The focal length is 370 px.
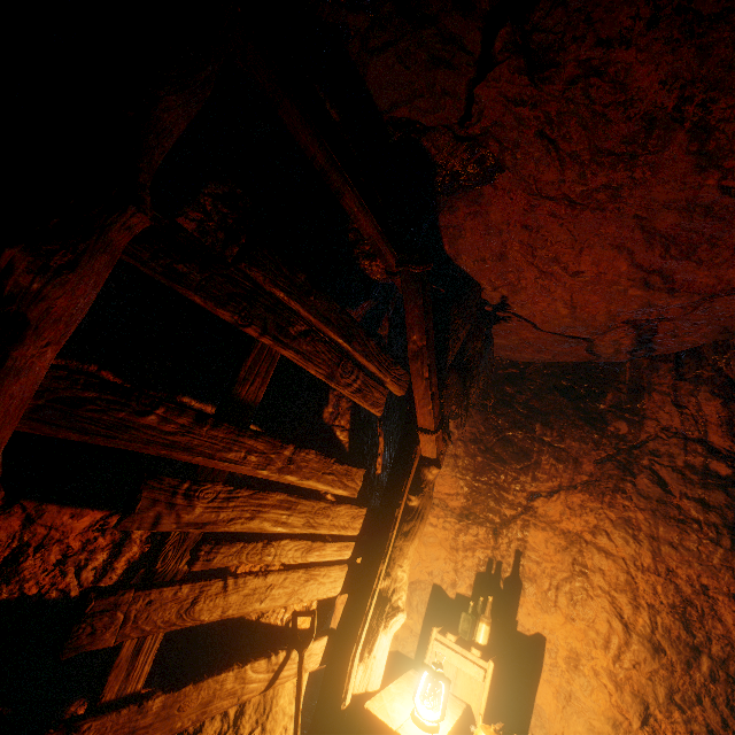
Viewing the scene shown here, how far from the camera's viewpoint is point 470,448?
17.1 ft

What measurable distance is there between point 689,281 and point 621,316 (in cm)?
70

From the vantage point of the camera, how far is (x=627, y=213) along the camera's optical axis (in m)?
2.52

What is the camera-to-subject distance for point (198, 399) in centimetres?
232

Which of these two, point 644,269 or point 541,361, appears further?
point 541,361

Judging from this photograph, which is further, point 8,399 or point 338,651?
point 338,651

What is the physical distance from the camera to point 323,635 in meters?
2.95

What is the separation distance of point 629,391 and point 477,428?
6.23 feet

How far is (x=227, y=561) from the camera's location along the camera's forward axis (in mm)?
2051

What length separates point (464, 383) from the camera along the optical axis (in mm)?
4020

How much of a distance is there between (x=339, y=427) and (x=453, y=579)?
3.00 m

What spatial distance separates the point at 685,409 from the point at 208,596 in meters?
4.62

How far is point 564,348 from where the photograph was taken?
15.2 ft

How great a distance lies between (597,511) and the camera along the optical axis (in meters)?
4.12

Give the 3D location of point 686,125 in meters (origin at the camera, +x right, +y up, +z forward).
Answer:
(1.58, 1.20, 1.82)

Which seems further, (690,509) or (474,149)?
(690,509)

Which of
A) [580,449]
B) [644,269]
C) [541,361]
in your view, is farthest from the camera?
[541,361]

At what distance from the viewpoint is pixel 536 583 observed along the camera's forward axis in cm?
435

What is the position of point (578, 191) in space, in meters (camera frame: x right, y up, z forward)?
(1.39, 1.16, 2.42)

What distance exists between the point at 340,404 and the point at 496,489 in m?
2.88

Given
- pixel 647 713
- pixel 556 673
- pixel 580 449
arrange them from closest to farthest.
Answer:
pixel 647 713, pixel 556 673, pixel 580 449

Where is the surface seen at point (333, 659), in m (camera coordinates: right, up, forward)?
(-0.28, -2.41, 3.04)

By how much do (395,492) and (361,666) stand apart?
1550 millimetres
